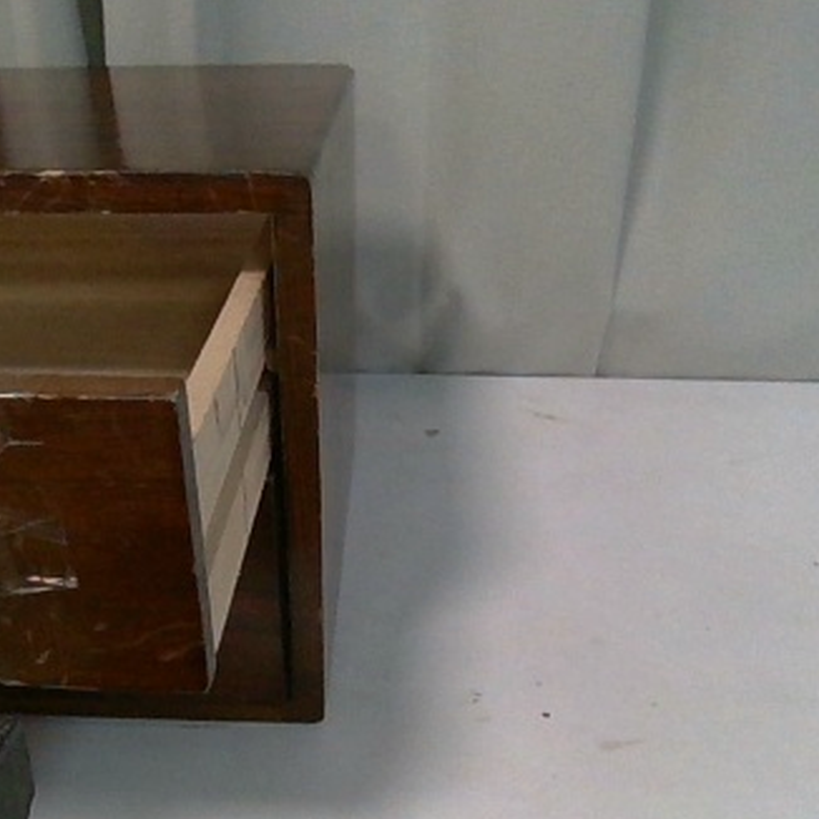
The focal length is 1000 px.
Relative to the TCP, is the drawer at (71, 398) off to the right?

Nope

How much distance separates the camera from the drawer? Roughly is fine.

200 mm

